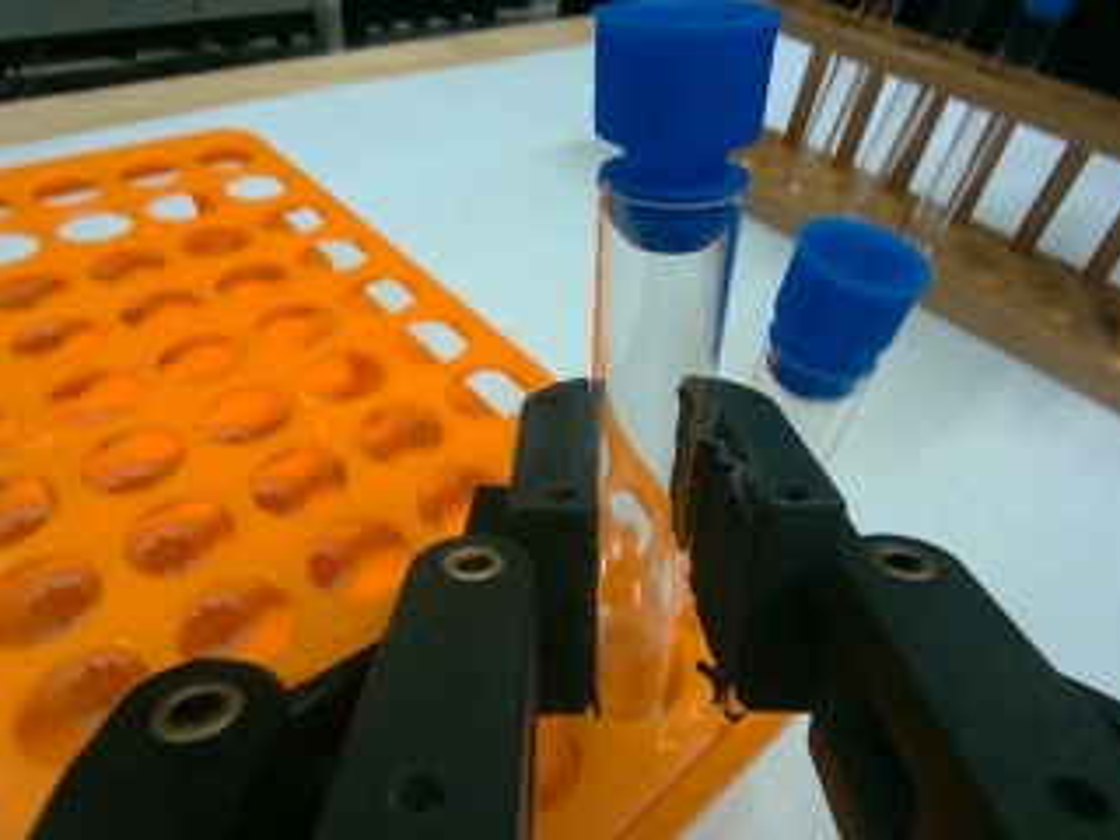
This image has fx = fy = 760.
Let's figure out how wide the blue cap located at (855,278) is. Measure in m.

0.014 m

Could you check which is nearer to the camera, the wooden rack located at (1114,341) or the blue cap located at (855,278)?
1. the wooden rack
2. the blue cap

2

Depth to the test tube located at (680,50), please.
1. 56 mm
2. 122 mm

1

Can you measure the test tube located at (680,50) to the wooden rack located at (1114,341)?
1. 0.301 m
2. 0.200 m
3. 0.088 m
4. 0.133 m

1

